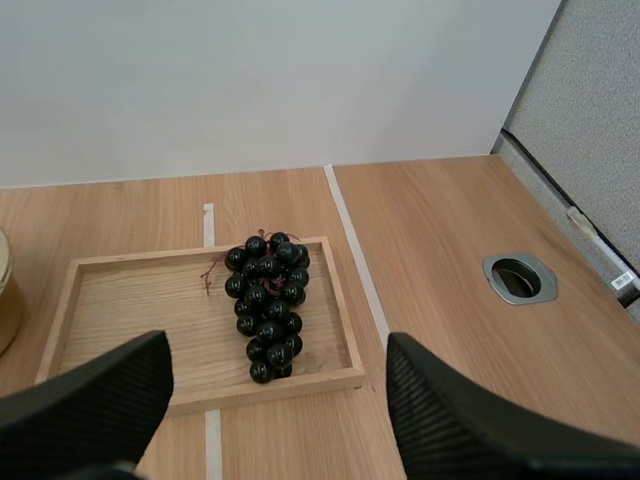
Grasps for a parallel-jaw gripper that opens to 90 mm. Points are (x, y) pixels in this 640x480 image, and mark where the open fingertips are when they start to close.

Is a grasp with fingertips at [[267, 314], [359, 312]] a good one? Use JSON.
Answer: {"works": false, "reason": "finger_hits_object"}

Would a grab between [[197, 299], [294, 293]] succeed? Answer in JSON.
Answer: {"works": false, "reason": "finger_hits_object"}

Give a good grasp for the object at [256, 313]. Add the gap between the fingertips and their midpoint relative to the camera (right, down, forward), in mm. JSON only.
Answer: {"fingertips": [[220, 293], [315, 286]], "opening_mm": 88, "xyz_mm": [-50, 43, 362]}

